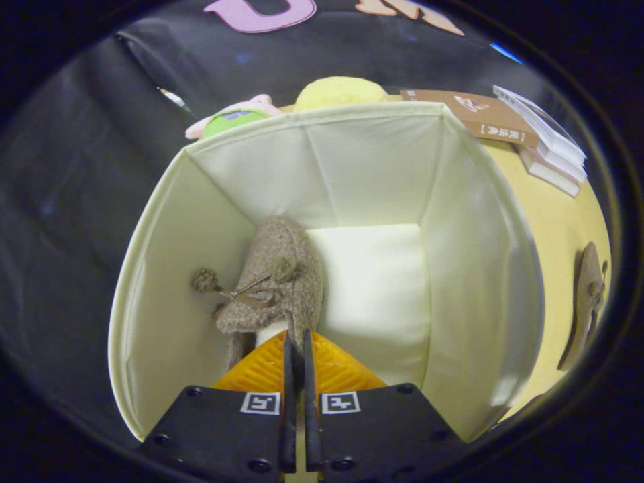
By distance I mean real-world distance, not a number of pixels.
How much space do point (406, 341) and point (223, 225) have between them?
0.713 feet

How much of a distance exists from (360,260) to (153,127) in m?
0.74

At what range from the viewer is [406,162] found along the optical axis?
5.61 inches

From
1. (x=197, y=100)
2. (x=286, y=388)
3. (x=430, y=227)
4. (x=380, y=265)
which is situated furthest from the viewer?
(x=197, y=100)

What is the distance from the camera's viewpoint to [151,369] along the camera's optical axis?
0.09 m

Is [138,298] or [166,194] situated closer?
[138,298]

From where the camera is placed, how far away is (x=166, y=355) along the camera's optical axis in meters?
0.11

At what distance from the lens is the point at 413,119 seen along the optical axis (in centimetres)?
10.7

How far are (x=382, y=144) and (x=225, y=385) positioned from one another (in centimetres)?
17.9

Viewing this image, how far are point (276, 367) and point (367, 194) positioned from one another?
162mm

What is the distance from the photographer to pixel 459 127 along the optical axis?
0.294 feet

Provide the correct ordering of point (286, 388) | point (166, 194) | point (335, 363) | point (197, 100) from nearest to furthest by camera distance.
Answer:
point (286, 388) < point (335, 363) < point (166, 194) < point (197, 100)

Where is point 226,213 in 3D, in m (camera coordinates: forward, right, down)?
(0.193, -0.090, -0.031)

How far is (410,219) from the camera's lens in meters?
0.21

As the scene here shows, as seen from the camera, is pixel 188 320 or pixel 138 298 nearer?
pixel 138 298

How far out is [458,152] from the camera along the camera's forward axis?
0.10 metres

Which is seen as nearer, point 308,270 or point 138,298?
point 138,298

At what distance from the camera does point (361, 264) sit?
219 mm

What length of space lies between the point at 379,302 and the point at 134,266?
20.8 centimetres

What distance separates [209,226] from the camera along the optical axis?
0.17 m

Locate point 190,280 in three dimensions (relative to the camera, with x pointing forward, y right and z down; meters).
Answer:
(0.146, -0.101, 0.034)

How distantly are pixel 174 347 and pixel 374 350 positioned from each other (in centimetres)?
18.0

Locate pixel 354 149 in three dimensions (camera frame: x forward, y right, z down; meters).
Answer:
(0.137, 0.023, -0.072)
